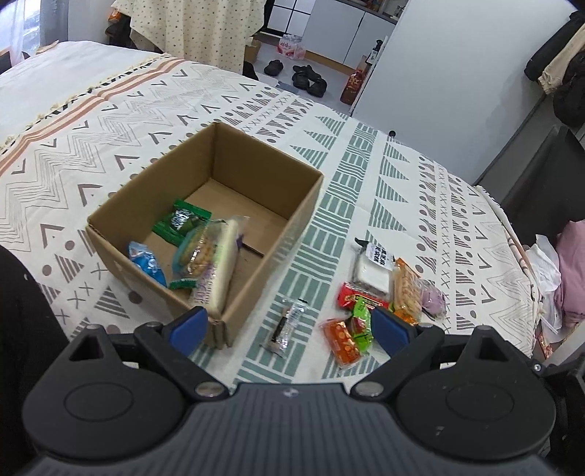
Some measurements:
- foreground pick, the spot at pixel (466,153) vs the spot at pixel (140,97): The spot at pixel (140,97)
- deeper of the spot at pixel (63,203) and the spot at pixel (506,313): The spot at pixel (506,313)
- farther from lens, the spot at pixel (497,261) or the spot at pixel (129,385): The spot at pixel (497,261)
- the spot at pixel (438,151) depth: 142.4 centimetres
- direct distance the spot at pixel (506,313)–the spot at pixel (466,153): 137.1 centimetres
